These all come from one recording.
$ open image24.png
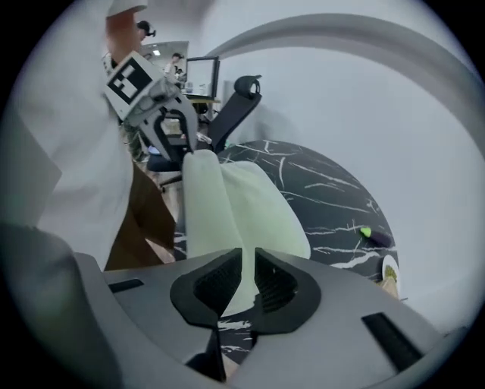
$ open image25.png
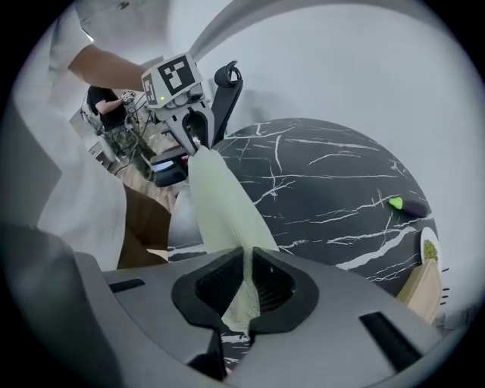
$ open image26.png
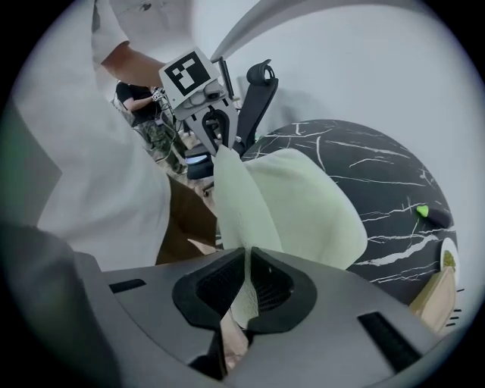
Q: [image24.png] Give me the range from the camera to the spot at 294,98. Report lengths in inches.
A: 25.9 inches
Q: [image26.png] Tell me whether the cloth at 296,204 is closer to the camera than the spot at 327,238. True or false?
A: False
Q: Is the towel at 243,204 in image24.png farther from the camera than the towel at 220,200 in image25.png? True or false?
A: True
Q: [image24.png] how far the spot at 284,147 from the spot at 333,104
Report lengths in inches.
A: 17.2 inches
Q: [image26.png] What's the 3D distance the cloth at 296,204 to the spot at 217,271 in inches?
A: 7.2 inches
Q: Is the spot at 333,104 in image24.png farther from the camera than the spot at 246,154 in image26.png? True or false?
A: True
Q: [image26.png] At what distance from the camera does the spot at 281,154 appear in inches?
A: 11.6 inches
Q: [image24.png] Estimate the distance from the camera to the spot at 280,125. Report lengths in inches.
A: 33.2 inches
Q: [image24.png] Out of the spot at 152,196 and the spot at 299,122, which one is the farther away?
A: The spot at 299,122
